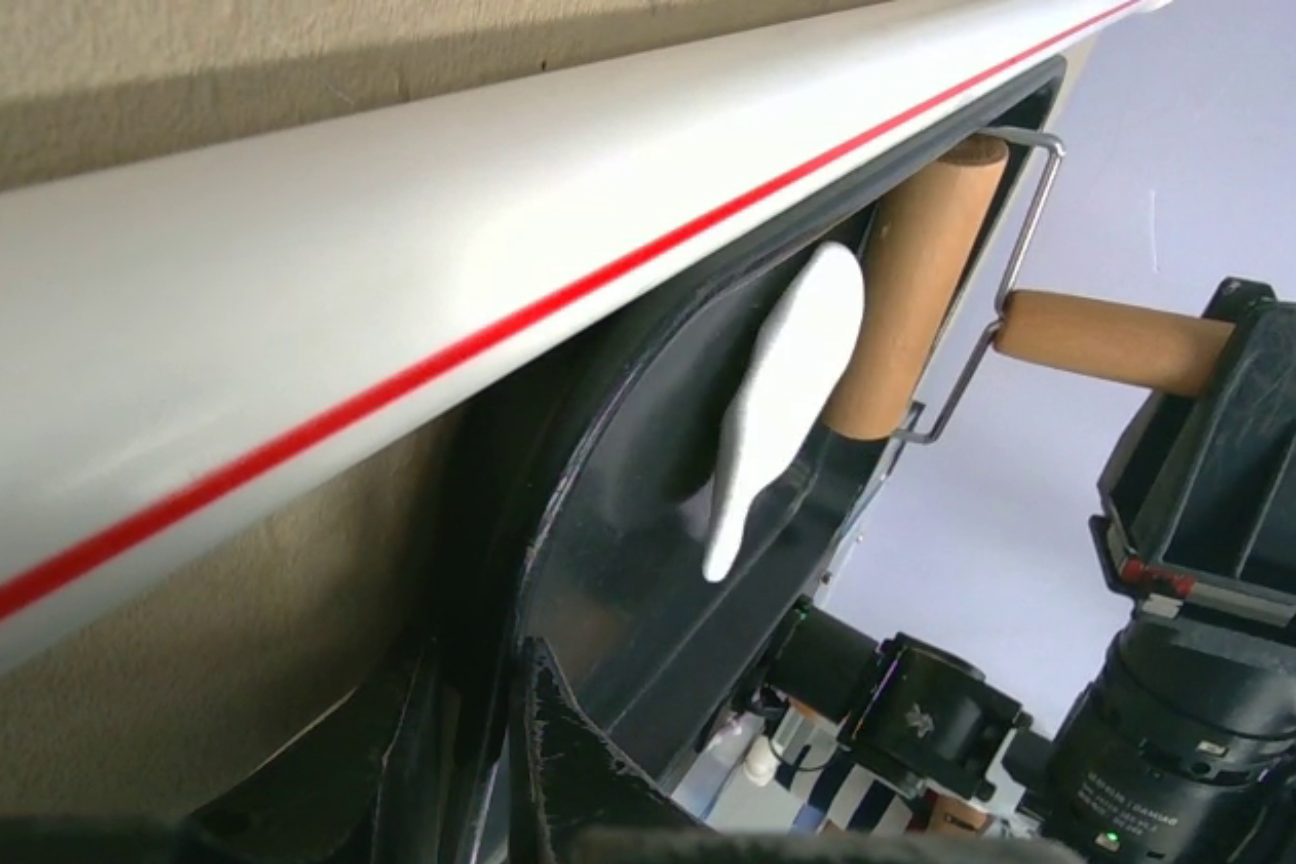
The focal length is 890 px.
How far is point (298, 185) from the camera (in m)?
0.064
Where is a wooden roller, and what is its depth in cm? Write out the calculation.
Pixel: (1124, 343)
Opposite edges: (1104, 378), (1119, 303)
Span in pixels = √((1119 − 1104)² + (378 − 303)²) = 76 px
True span ≈ 2.2 cm
Distance = focal length × true span ÷ span in pixels = 890 × 2.2 ÷ 76 = 25.8 cm
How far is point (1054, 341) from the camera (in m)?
0.268
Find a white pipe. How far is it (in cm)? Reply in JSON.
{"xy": [85, 360], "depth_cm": 5.1}
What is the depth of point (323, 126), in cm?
7.1
